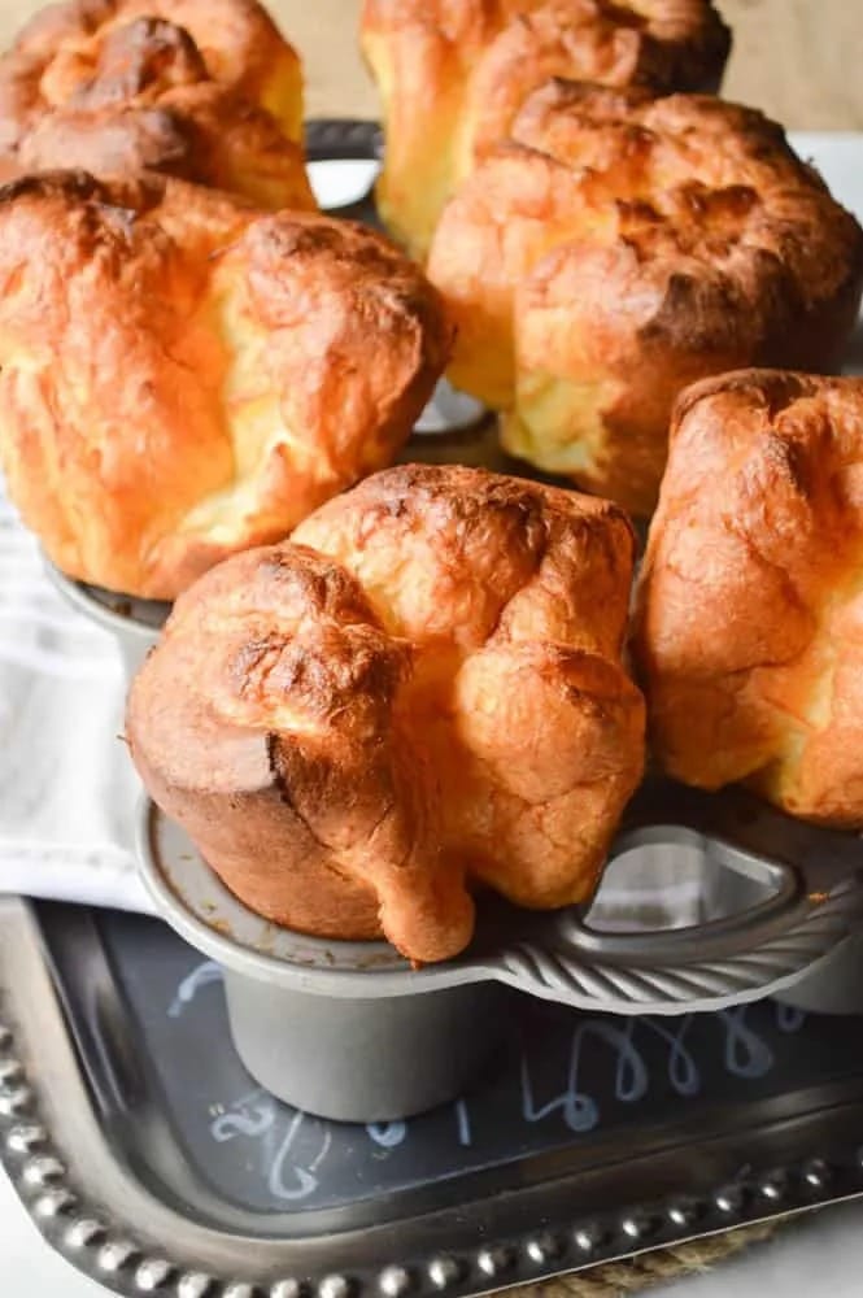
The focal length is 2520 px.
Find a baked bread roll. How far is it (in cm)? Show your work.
Pixel: (404, 706)
Edge pixels: (182, 823), (630, 574)
Apparent size = sqrt((630 - 182)**2 + (823 - 574)**2) = 513 px
Actual size ~ 9.5 cm
Distance = focal length * actual size / apparent size = 2520 * 9.5 / 513 = 46.7 cm
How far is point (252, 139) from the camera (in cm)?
61.7
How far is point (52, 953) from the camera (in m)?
0.545
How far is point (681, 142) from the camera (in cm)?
58.8
